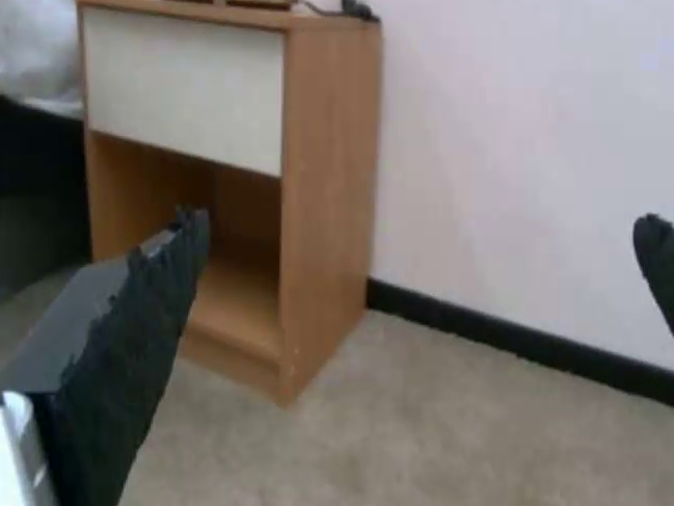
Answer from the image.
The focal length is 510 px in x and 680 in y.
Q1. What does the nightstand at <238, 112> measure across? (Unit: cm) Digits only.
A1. 49.7

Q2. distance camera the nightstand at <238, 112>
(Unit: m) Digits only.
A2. 0.704

